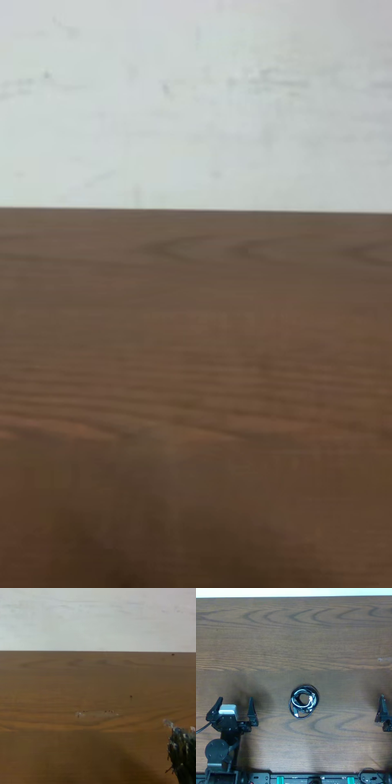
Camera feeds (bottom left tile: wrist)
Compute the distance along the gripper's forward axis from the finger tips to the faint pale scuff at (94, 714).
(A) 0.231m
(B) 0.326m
A
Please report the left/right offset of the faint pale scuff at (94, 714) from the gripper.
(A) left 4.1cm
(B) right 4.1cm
B
